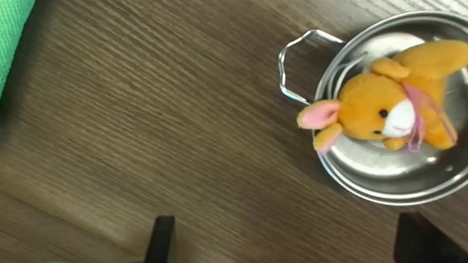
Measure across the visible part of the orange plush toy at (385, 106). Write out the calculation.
True size ≈ 4.7 cm
Edges: (384, 58), (387, 147)
Size in the image = √((387 − 384)² + (147 − 58)²) = 89 px
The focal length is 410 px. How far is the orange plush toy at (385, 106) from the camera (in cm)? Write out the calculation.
Distance = focal length × true size ÷ size in the image = 410 × 4.7 ÷ 89 = 21.7 cm
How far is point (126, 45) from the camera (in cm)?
24.7
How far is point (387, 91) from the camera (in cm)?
20.2
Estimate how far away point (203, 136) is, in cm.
26.0
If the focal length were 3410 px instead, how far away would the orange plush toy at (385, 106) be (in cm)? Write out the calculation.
Distance = focal length × true size ÷ size in the image = 3410 × 4.7 ÷ 89 = 180.1 cm
